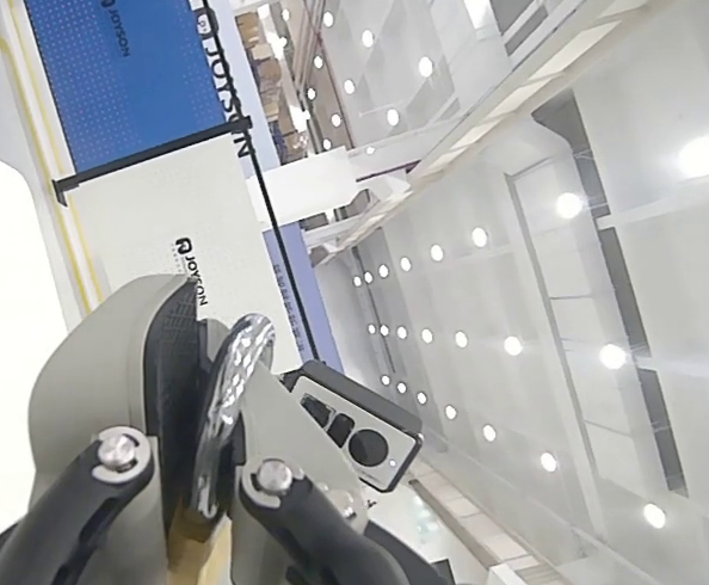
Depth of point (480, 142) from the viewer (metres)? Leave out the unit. 6.470
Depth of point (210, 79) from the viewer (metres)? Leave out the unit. 2.910
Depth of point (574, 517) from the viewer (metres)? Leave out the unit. 6.367
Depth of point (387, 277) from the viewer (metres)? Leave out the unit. 7.958
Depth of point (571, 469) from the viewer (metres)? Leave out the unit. 6.244
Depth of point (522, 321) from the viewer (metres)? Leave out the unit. 6.539
